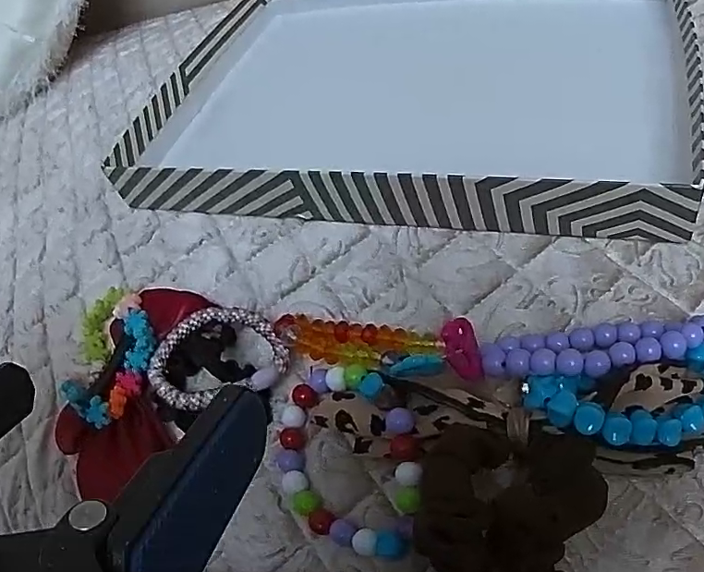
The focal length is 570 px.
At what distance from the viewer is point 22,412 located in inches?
6.81

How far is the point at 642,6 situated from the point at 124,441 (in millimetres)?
401

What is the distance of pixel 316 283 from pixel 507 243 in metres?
0.090

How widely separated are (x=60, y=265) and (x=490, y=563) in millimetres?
318

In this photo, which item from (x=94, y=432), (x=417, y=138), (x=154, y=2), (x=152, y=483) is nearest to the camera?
(x=152, y=483)

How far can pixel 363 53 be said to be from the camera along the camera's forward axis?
373 mm

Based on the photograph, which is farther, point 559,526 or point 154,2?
point 154,2

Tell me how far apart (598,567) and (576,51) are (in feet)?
0.948

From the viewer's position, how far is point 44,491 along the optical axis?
0.245 meters

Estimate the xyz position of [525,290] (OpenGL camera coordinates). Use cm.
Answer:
(7.1, -0.2, -22.8)

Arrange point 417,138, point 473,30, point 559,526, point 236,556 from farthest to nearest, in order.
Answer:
point 473,30 > point 417,138 > point 236,556 > point 559,526

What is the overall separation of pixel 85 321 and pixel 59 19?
0.393 meters

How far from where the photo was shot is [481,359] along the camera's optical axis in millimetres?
193

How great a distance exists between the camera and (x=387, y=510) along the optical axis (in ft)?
0.623

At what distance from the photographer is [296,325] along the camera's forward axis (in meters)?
0.232

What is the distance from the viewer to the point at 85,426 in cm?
22.8

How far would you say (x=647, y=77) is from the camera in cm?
27.7

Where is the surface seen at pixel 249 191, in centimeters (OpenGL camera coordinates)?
(-5.3, 4.6, -28.5)

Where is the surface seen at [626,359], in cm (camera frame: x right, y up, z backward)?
(8.8, -2.5, -17.0)

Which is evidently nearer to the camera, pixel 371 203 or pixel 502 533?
pixel 502 533

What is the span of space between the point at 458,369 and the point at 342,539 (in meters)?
0.072

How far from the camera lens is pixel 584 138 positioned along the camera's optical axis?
0.264 meters
